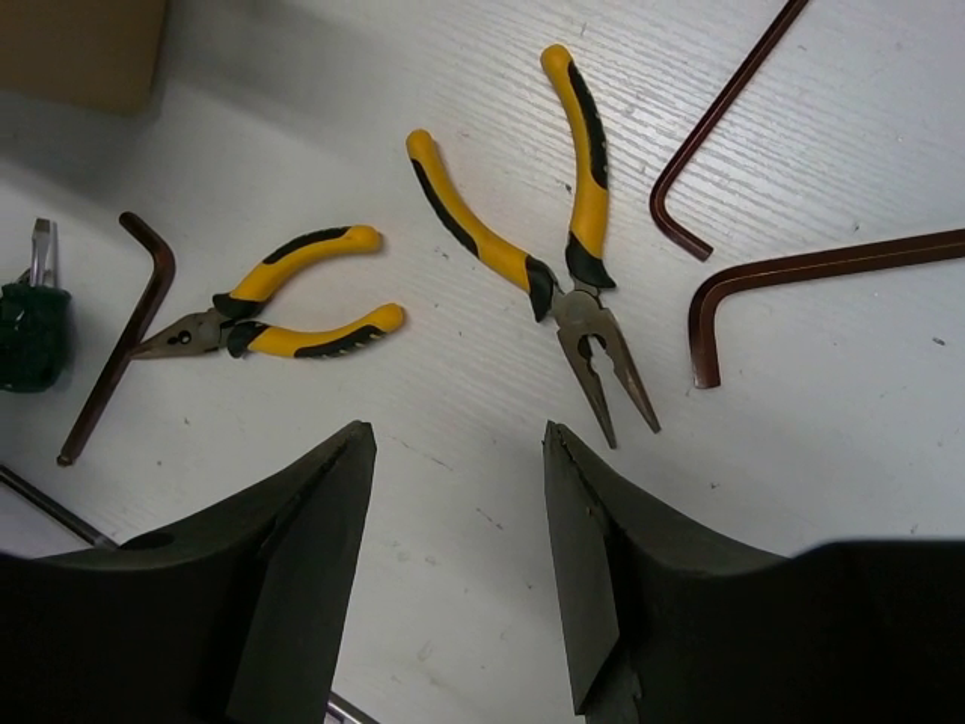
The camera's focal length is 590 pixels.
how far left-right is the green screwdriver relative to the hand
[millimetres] left: 242
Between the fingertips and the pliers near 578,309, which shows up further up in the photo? the pliers near 578,309
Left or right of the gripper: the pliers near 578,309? right
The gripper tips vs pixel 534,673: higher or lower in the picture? higher
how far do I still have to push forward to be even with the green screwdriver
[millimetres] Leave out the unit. 137
